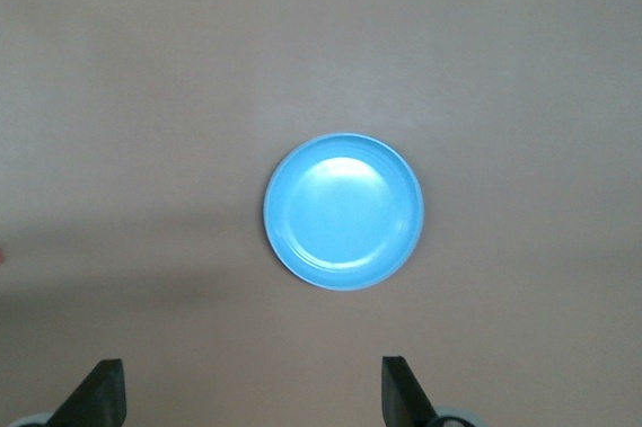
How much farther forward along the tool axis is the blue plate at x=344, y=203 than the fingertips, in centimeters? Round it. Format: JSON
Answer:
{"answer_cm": 40}
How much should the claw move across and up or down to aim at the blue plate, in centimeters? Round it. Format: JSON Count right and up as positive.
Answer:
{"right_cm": 9, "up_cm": 1}
